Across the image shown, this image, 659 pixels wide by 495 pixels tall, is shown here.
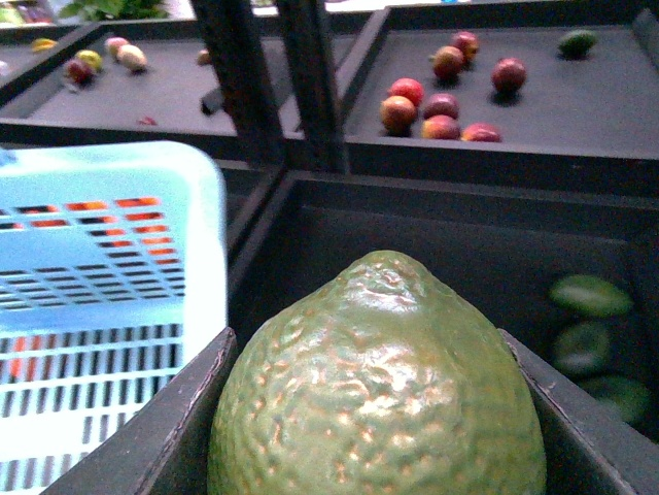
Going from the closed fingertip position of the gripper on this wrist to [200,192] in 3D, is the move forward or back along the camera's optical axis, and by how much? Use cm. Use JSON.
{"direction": "forward", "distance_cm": 12.8}

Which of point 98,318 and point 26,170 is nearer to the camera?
point 26,170

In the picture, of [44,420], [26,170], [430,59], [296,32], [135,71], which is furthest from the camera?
[135,71]

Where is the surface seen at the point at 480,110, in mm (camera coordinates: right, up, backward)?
(338, 318, -916)

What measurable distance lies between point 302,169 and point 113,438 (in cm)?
82.0

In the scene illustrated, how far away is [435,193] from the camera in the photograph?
2.292 feet

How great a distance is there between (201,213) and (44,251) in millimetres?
152

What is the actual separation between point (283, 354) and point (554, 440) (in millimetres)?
50

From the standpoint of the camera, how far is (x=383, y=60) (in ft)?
3.81

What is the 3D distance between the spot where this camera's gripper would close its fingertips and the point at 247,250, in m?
0.58

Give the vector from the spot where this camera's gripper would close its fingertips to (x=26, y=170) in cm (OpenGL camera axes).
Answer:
(-17.9, 6.9, -12.9)

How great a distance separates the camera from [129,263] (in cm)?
32.7

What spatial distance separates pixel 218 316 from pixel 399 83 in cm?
86.9

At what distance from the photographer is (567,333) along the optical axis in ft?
1.71

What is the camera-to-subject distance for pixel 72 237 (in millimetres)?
282

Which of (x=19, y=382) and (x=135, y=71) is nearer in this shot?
(x=19, y=382)

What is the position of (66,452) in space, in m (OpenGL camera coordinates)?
(-0.214, -0.162, -0.330)

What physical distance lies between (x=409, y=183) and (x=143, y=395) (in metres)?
0.54

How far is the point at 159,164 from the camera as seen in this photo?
234 millimetres

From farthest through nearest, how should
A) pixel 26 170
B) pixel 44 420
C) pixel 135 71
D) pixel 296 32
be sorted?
pixel 135 71, pixel 296 32, pixel 44 420, pixel 26 170

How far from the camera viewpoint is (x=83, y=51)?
1576mm

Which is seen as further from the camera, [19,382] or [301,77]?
[301,77]

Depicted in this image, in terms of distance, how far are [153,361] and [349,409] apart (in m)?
0.36

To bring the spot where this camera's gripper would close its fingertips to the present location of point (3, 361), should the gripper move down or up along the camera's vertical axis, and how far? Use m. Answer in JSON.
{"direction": "down", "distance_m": 0.078}

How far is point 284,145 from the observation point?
2.763 feet

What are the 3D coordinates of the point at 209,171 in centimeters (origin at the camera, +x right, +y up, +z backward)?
(-6.9, 4.6, -23.4)

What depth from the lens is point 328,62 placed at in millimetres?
667
